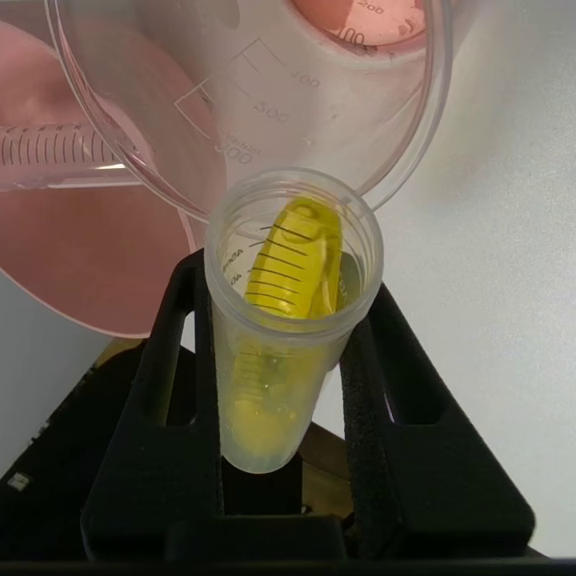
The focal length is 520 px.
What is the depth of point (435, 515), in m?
0.06
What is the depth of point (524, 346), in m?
0.24
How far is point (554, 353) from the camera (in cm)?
23.4
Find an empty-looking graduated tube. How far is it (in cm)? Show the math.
Pixel: (52, 154)
Opposite edges: (52, 125), (54, 187)
Span in the image = √((54 − 52)² + (187 − 125)²) = 62 px
True span ≈ 2.7 cm
Distance = focal length × true span / span in the image = 520 × 2.7 / 62 = 22.6 cm
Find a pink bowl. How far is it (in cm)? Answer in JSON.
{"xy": [87, 245], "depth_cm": 28.0}
